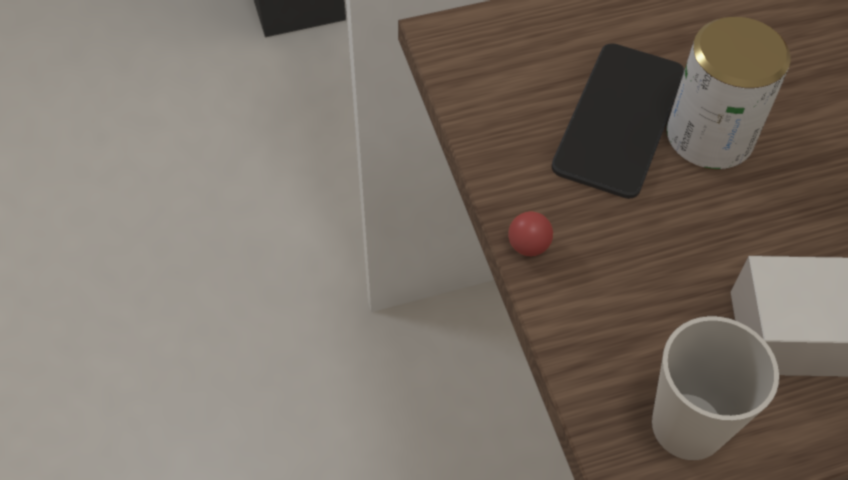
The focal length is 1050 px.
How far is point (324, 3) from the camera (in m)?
2.051
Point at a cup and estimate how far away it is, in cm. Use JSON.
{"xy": [713, 383], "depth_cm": 74.1}
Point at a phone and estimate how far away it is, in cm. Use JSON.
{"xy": [618, 121], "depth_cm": 89.6}
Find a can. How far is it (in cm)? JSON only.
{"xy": [727, 91], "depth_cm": 79.7}
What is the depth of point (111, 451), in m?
1.606
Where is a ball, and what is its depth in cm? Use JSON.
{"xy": [530, 233], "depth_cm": 80.4}
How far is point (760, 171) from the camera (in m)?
0.878
